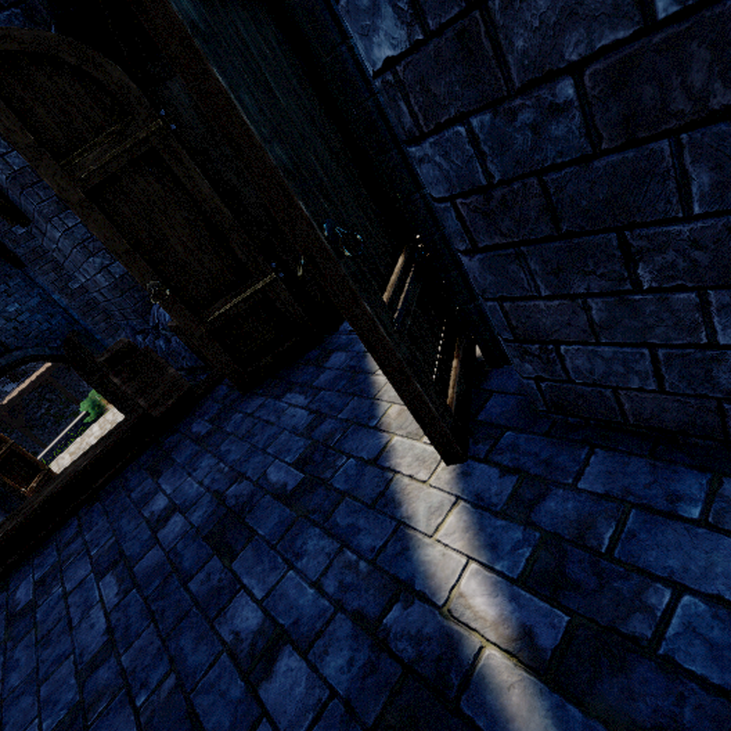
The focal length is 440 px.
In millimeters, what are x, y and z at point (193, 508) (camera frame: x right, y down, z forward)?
(-1034, 869, 2758)

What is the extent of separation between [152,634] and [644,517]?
2.11 m

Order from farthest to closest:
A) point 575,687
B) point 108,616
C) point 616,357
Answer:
point 108,616 → point 616,357 → point 575,687

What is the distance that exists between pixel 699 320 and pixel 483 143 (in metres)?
0.70

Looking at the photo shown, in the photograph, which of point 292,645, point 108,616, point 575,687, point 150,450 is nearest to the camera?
point 575,687

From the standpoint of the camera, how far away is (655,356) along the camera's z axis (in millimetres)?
1210

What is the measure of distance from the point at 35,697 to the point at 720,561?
291cm

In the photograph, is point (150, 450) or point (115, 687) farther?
point (150, 450)

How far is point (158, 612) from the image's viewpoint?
218cm

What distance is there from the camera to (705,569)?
108 cm

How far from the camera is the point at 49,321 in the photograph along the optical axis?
44.6ft

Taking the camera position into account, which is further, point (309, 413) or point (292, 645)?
point (309, 413)

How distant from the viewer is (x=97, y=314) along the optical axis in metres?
11.4

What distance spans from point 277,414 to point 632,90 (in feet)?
8.87

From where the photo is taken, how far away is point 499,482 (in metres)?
1.65

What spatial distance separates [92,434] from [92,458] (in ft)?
53.2

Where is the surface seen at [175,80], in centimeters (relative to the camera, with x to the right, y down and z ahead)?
(-123, -186, 299)

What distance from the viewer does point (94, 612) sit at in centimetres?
247

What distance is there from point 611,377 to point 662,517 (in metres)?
0.43

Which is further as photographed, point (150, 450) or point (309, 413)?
point (150, 450)

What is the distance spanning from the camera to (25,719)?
6.94 feet

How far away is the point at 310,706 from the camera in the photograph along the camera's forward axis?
1.40 meters

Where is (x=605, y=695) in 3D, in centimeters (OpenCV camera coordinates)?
(57, 79, 101)
